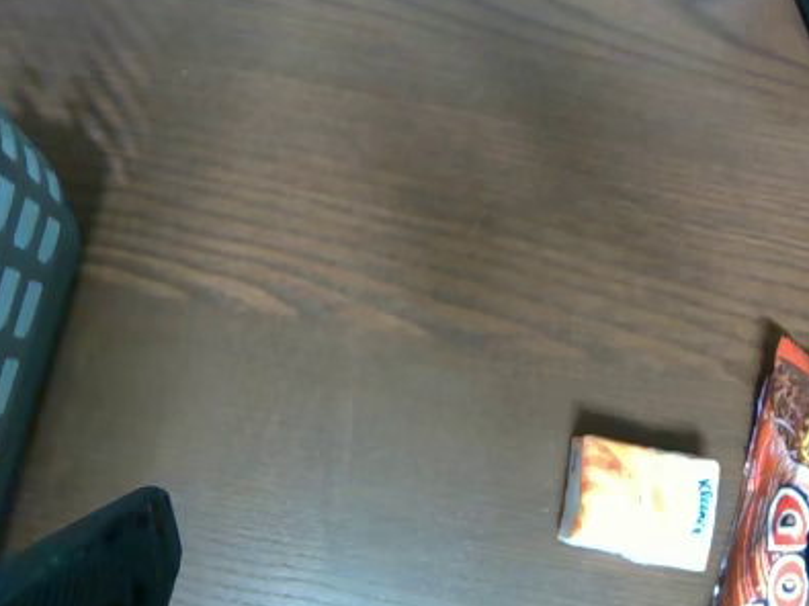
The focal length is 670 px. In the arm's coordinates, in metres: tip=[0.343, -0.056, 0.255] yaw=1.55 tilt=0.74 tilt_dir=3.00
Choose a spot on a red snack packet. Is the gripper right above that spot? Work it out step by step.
Red snack packet: pixel (762, 590)
Where the gripper would land: (428, 492)
Gap right in the image ≈ 0.167 m
Gap up in the image ≈ -0.046 m
Image right, in the arm's axes = (cos(yaw), sin(yaw)) = (cos(1.55), sin(1.55)) = (0.021, 1.000)
Image up, in the arm's axes = (-sin(yaw), cos(yaw)) = (-1.000, 0.021)
Move = gap right · image right + gap up · image up = 0.167 · (0.021, 1.000) + (-0.046) · (-1.000, 0.021) = (0.050, 0.166) m
Target = tip + move = (0.343, -0.056) + (0.050, 0.166) = (0.393, 0.110) m
Distance to move = √(0.050² + 0.166²) = 0.173 m
Lined up (within 0.02 m)? 0.173 ≥ 0.02, so no
